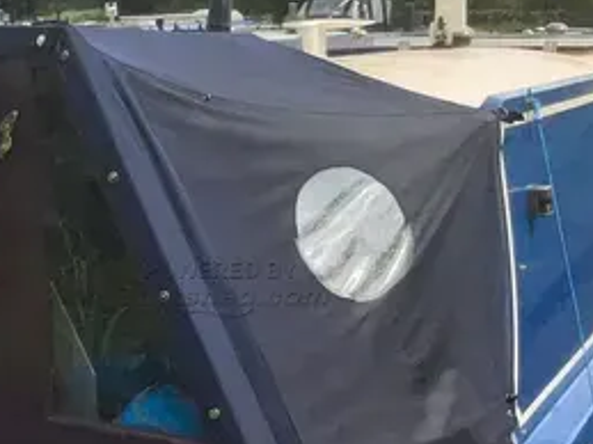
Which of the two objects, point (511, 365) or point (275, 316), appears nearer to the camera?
point (275, 316)

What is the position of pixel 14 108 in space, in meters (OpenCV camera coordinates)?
(-0.61, -0.24, 2.44)

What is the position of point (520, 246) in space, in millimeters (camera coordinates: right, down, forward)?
(632, 72, 3262)

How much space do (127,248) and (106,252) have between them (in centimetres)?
8

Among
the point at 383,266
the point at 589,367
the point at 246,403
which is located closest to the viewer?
the point at 246,403

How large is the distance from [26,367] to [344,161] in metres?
0.88

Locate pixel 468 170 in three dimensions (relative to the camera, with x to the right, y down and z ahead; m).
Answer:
(0.44, -0.13, 3.00)

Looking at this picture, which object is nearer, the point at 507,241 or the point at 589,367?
the point at 507,241

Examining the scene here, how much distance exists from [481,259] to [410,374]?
490mm

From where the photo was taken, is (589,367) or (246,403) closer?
(246,403)

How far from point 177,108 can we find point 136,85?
10 cm

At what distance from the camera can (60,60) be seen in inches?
91.6

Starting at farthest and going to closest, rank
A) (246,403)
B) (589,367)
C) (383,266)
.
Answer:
(589,367) → (383,266) → (246,403)

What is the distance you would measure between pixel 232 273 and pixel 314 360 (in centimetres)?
26

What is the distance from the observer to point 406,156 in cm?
283

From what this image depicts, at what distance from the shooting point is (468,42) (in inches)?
223

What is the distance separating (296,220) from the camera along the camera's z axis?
100.0 inches

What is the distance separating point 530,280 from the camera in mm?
3300

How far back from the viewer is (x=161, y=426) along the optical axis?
7.99ft

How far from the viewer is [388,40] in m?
6.22

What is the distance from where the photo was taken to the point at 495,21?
115ft

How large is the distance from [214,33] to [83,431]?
109cm

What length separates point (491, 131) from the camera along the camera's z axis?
3.14 metres
